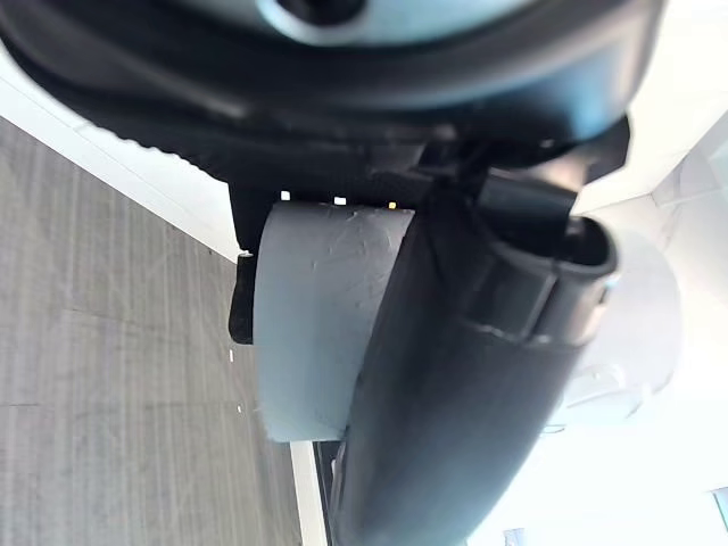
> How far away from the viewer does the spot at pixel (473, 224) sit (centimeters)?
5.3 centimeters
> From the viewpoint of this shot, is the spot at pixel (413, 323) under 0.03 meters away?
no
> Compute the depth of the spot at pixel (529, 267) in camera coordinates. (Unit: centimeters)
4.5 centimeters
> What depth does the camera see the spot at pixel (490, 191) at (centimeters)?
5.4 centimeters
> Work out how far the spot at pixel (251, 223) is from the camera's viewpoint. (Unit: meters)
0.131 meters
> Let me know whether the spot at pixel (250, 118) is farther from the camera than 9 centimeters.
no
